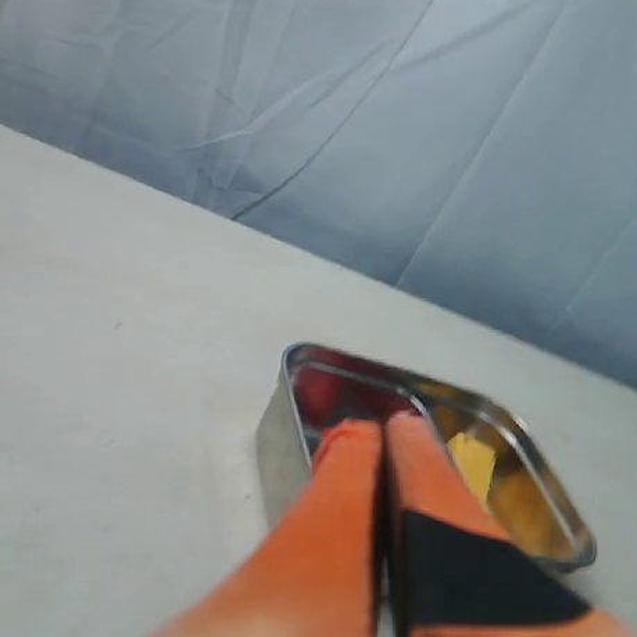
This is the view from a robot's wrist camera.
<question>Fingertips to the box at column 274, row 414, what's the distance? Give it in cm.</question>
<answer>31.6</answer>
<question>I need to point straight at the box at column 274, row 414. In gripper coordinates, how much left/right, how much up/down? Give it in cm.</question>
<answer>6.5 to the left, 15.2 down</answer>
